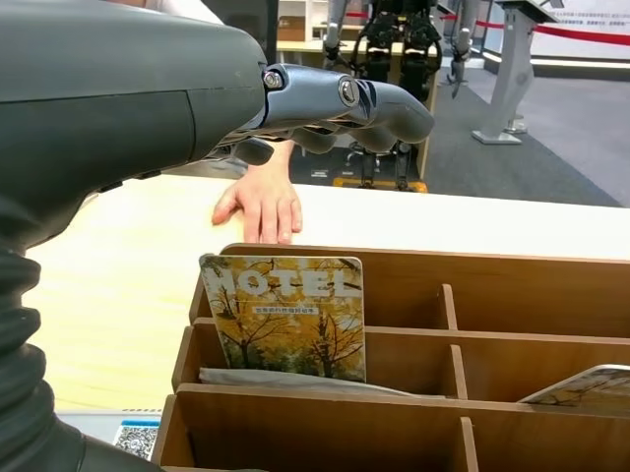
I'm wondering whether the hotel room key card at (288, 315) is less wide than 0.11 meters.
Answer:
Yes
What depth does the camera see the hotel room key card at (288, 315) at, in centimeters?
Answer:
13.7 centimeters
